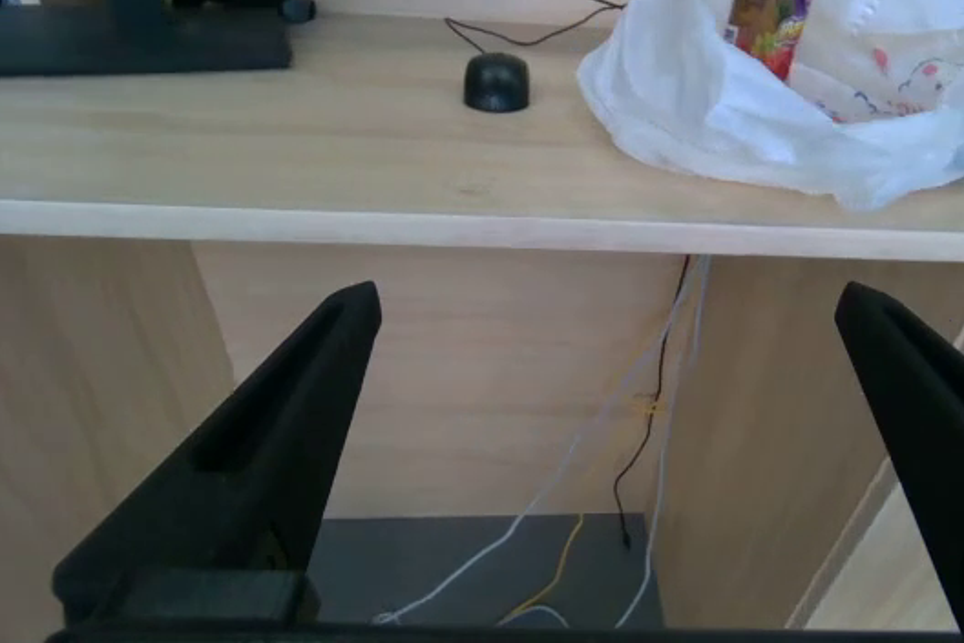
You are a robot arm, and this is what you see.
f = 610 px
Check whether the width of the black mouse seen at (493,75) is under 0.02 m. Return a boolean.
False
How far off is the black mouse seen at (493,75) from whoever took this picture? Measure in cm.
Roughly 46.7 cm.
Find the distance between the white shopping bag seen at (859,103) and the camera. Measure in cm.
About 53.4 cm from the camera.
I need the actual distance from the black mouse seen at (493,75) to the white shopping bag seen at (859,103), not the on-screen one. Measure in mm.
Close to 323 mm.
